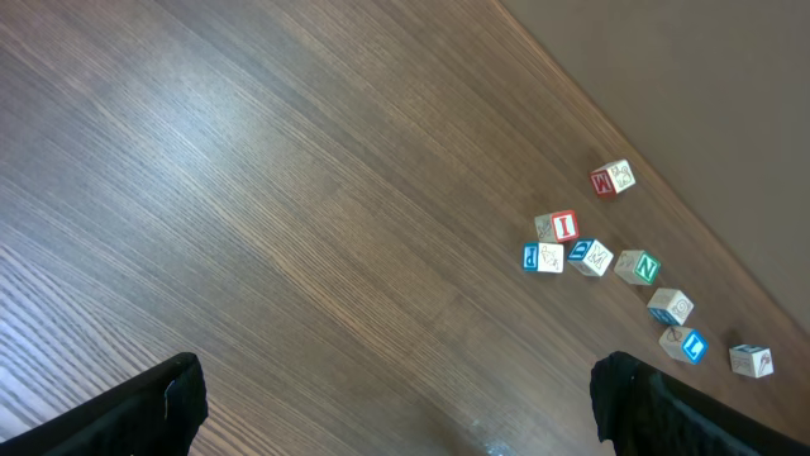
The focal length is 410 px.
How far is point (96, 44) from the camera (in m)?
0.361
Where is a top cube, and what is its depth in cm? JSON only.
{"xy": [611, 177], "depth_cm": 45.9}
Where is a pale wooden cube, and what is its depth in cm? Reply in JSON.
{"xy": [752, 361], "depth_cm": 49.7}
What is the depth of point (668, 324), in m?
0.498
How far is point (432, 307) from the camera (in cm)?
42.4
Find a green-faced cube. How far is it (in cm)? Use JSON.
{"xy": [637, 267], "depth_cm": 46.0}
